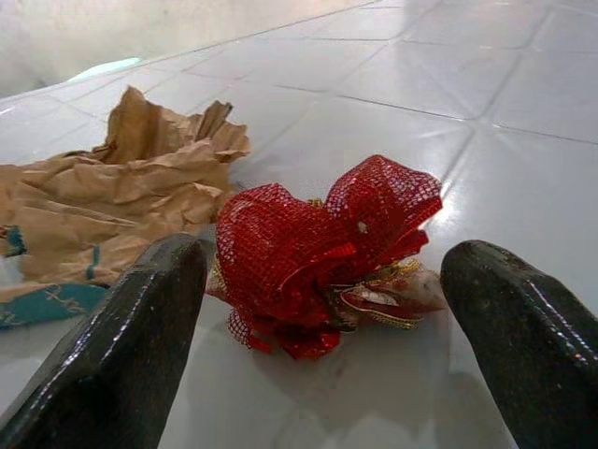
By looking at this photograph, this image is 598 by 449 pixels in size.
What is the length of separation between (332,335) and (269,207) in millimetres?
42

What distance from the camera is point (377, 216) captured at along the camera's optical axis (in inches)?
4.46

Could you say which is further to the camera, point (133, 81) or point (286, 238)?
point (133, 81)

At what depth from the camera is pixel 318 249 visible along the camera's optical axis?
0.106 metres

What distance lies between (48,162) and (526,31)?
35.6 centimetres

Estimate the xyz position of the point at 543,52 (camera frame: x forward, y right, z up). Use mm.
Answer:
(268, 171, 120)

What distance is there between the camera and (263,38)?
0.506m

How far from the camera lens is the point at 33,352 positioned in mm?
151

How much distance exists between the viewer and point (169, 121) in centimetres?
23.7

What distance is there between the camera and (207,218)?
0.160 metres

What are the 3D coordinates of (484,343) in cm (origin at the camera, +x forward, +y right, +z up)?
(8.4, 4.0, -2.7)

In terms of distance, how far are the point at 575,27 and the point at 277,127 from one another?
0.789ft

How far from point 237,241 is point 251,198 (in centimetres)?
1.5

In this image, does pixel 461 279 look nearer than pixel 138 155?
Yes

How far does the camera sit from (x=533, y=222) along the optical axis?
0.476 feet

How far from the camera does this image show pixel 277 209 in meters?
0.113

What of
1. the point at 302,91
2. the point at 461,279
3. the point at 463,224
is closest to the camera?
the point at 461,279

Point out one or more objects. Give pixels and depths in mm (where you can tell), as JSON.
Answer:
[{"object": "red mesh scrap", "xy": [323, 252]}, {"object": "crumpled brown paper", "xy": [121, 196], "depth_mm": 192}]
